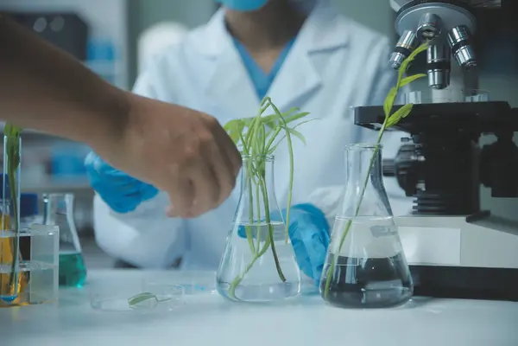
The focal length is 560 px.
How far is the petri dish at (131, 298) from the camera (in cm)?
72.5
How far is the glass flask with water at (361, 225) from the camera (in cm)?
64.4
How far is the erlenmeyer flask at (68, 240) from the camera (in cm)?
86.5
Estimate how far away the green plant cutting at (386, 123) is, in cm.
66.3
